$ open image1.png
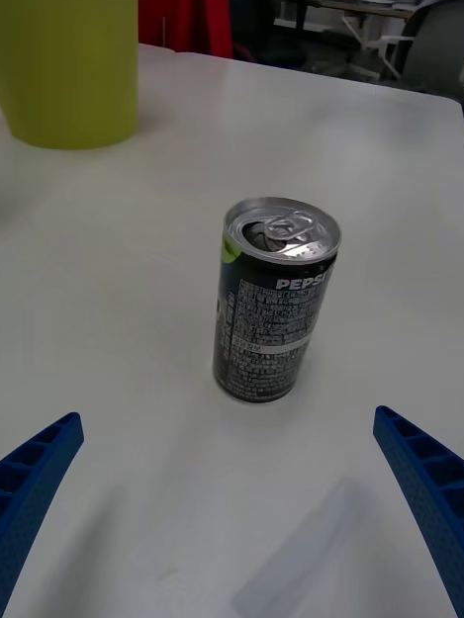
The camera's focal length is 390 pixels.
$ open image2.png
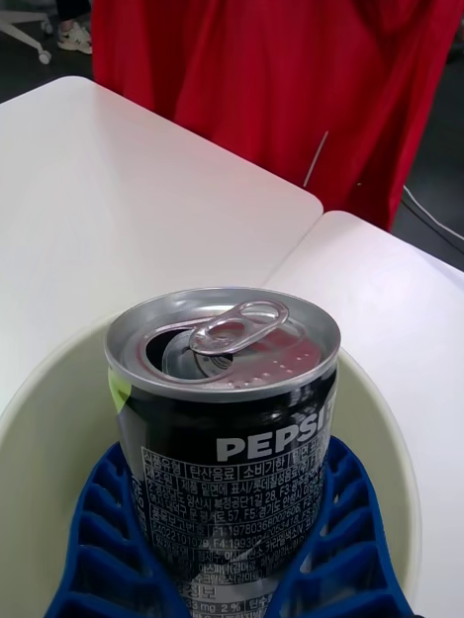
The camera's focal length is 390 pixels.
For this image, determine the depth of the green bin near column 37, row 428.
211 mm.
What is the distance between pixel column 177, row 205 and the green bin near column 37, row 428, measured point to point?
465 mm.
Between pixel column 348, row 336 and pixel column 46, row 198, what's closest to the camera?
Pixel column 348, row 336.
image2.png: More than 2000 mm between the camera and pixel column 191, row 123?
Nope.
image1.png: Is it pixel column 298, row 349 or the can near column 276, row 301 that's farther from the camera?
Pixel column 298, row 349.
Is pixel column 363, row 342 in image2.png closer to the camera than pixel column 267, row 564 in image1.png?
Nope.
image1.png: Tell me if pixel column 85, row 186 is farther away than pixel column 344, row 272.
Yep.
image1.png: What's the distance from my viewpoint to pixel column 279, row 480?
192 mm.
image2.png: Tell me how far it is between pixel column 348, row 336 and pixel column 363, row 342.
20 mm.
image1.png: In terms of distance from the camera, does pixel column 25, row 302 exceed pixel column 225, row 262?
Yep.
